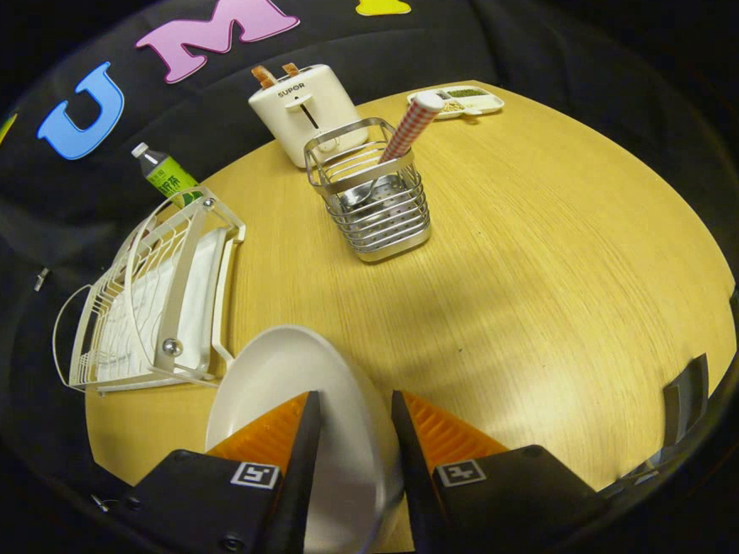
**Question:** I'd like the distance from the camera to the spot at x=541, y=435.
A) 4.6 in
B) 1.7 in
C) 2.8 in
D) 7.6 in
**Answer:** A

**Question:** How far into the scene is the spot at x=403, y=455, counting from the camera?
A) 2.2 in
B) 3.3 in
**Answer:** B

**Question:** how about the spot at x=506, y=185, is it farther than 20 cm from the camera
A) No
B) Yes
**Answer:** B

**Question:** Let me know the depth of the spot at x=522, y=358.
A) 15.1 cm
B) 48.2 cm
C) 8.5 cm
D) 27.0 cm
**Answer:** A

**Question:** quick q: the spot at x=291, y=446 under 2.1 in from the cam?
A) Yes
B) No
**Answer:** B

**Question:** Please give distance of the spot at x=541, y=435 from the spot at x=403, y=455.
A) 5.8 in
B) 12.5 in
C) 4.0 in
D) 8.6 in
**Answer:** C

